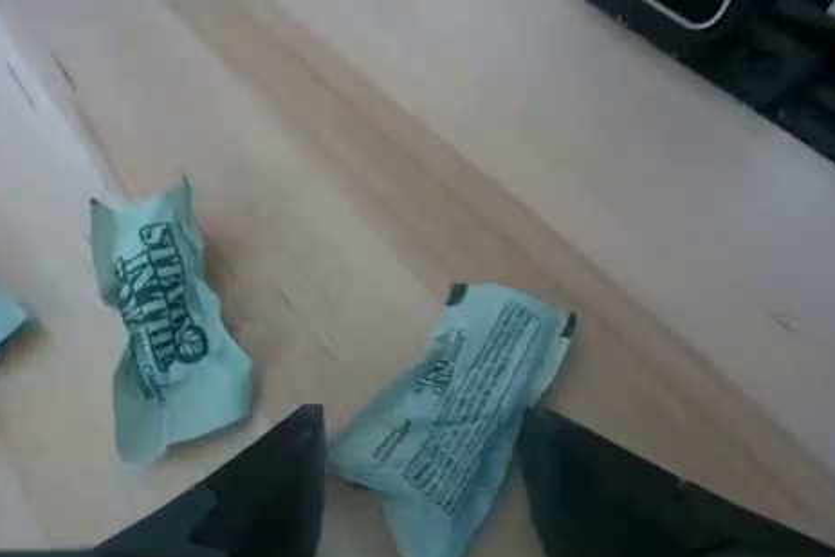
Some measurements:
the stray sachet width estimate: 2.6 centimetres
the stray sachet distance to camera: 10.8 centimetres
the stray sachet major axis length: 5.3 centimetres
